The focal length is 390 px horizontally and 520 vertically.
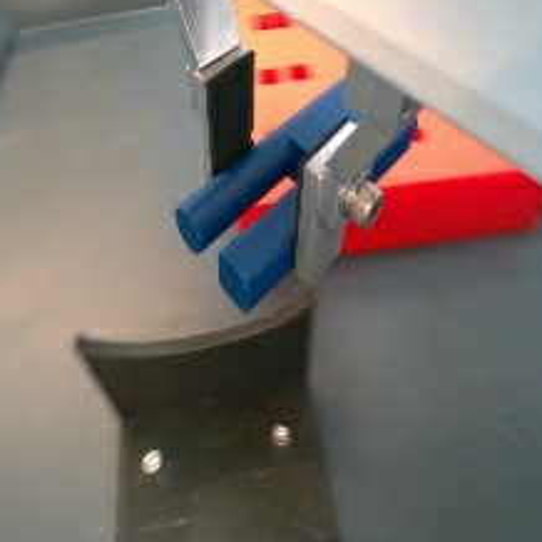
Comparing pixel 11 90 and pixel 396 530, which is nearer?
pixel 396 530

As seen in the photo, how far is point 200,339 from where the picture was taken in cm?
20.3

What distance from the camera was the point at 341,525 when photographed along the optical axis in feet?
0.70

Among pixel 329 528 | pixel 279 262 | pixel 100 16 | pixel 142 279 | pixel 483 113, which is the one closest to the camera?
pixel 483 113

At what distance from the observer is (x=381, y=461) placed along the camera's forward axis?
0.23 meters

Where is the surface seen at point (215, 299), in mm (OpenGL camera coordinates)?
(-41, -16, -283)

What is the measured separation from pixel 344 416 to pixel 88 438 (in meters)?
0.16

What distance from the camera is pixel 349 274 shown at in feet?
0.96

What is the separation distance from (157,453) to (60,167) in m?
0.24

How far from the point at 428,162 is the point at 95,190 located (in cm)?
27.3

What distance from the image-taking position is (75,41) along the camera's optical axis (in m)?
0.46

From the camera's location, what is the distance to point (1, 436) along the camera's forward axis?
0.770ft

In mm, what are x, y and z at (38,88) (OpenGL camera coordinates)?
(-255, 151, -415)

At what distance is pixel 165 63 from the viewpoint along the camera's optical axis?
1.411 feet

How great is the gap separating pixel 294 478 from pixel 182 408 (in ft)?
0.24

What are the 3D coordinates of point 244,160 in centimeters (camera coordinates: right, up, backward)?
(-1.0, 3.2, -14.9)

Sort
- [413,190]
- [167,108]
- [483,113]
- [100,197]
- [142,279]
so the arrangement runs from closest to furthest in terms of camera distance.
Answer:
[483,113] → [413,190] → [142,279] → [100,197] → [167,108]

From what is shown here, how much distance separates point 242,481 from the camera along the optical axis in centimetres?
21.6

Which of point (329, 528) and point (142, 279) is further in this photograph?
point (142, 279)

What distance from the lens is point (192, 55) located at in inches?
5.01

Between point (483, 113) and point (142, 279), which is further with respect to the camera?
point (142, 279)

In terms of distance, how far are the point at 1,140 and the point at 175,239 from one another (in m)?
0.22

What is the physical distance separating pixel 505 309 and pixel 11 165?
0.43 m
